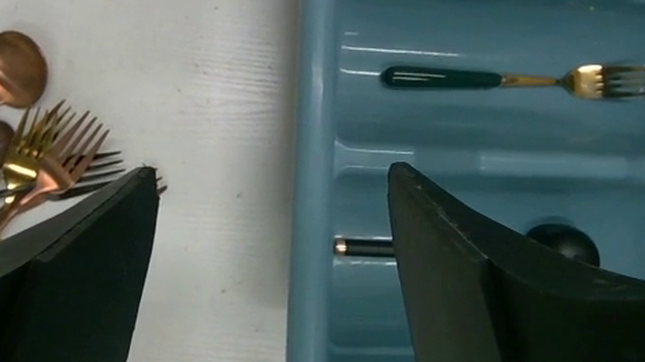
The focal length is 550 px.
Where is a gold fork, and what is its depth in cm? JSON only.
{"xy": [594, 82], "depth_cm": 38.7}
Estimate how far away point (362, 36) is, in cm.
37.3
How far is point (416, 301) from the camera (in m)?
0.12
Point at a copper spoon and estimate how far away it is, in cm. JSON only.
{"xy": [14, 64], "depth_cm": 34.5}
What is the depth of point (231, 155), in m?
0.37
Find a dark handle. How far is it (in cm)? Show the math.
Location: (401, 75)
Endpoints: (381, 76), (501, 79)
Apparent size = √((501 − 381)² + (79 − 76)²) = 120 px
True size ≈ 8.6 cm
Distance from the camera = focal length × true size ÷ apparent size = 550 × 8.6 ÷ 120 = 39.4 cm
